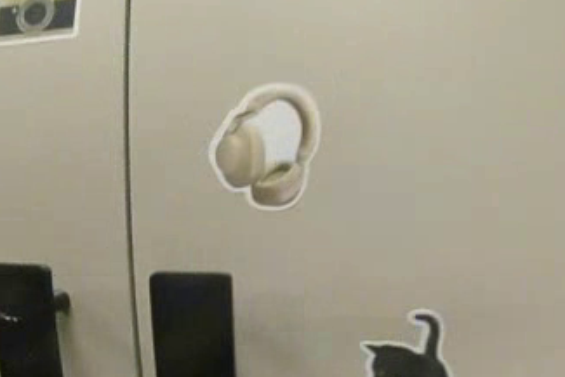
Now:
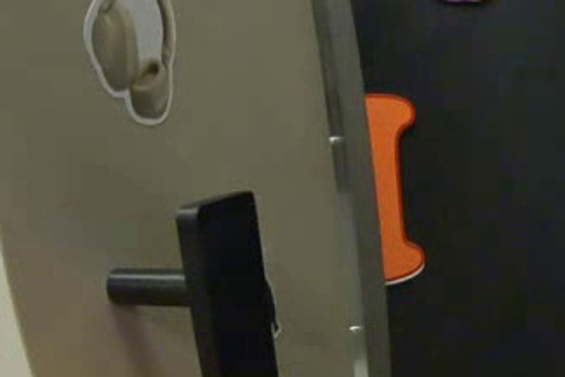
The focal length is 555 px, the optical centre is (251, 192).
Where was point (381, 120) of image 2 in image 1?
hidden
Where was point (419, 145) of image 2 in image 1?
out of view
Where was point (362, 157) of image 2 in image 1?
moved
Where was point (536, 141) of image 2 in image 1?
out of view
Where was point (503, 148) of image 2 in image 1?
out of view
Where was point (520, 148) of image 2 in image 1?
out of view
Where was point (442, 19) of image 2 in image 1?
out of view
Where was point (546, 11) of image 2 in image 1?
out of view
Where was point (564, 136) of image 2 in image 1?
out of view
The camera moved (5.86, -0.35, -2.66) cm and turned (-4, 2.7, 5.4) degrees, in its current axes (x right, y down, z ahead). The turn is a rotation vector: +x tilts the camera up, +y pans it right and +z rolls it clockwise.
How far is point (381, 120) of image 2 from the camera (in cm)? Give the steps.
Match in image 1: hidden, so can't triangulate
Estimated depth ≈ 30.1 cm
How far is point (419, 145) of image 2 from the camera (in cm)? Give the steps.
Match in image 1: out of view, so can't triangulate
Estimated depth ≈ 30.6 cm
